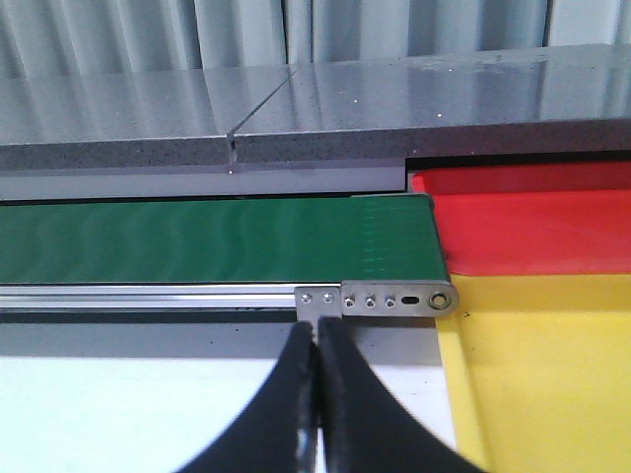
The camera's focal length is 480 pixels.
### Is the yellow tray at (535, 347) left or right of the robot hand?
right

### Would a 40 cm advance of the TCP along its approach vector fall short of the yellow tray?
no

